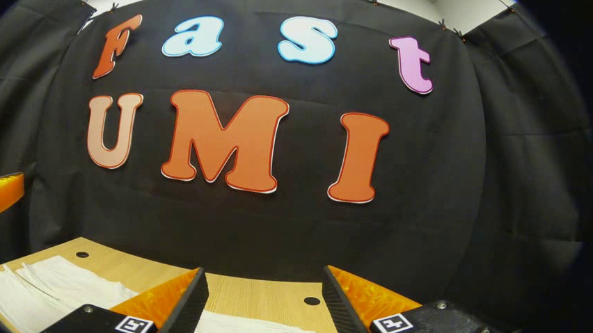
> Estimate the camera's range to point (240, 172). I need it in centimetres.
It's about 60.7cm away.
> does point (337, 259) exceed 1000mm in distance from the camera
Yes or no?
no
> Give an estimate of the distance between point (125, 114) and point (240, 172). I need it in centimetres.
It's about 44.8cm.
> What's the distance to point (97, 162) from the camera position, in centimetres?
Estimated at 53.4cm.
